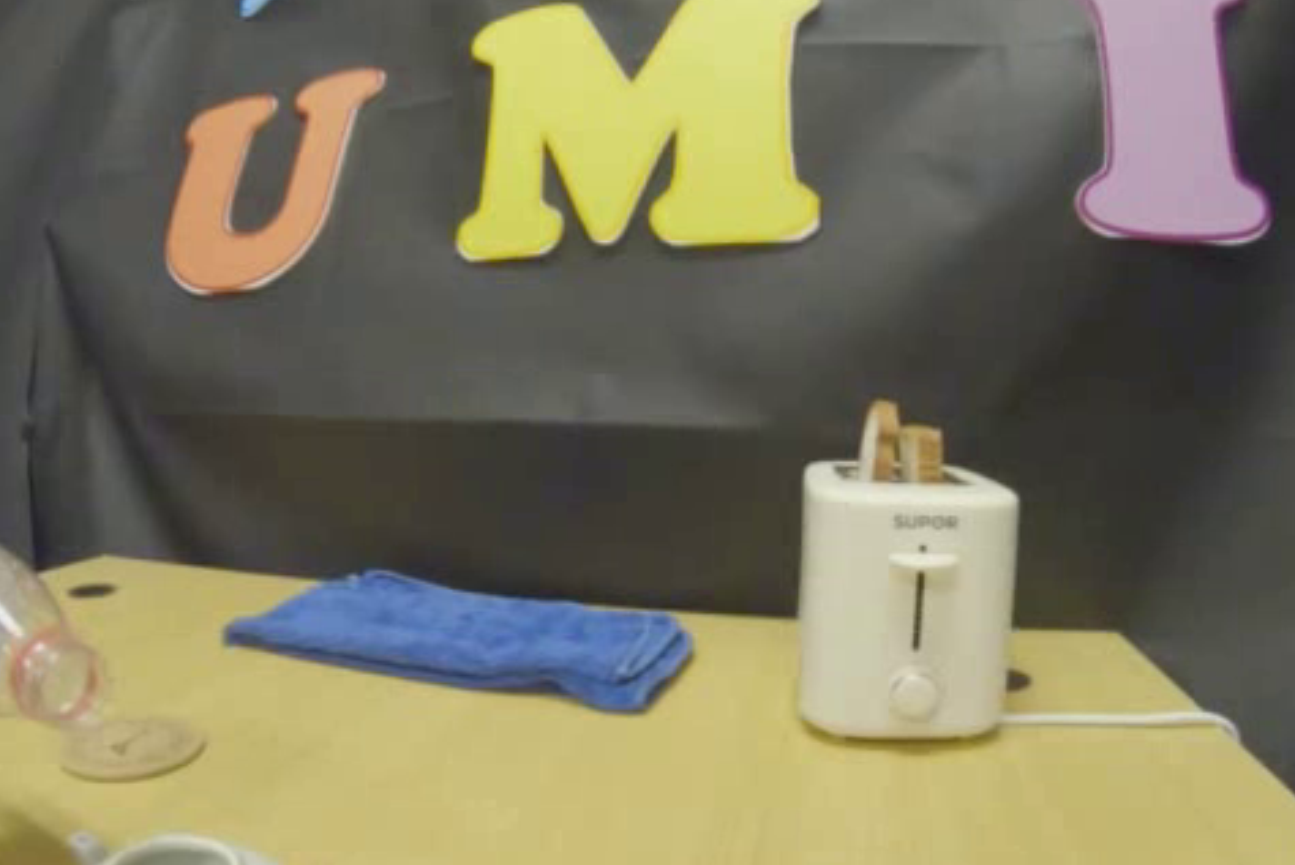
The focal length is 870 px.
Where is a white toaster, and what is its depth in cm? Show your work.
Position in the image: (909, 541)
Edges: (798, 596), (1011, 608)
Size in pixels = √((1011 - 798)² + (608 - 596)²) = 213 px
True size ≈ 12.6 cm
Distance from the camera = focal length · true size / size in pixels = 870 · 12.6 / 213 = 51.5 cm
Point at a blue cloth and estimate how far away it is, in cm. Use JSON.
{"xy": [377, 623], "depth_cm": 63.8}
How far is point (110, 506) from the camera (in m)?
0.92
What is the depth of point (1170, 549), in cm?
68.5
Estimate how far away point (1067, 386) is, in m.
0.66
